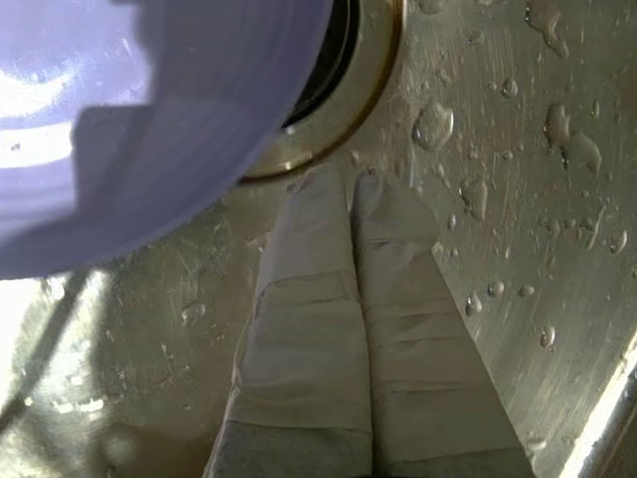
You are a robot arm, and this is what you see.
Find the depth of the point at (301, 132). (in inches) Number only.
8.6
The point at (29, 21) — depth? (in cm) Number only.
18.7
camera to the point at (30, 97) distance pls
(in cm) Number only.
19.2
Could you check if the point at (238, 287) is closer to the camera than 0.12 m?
no
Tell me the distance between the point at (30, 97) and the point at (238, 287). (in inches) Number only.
3.9
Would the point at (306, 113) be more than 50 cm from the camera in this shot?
no
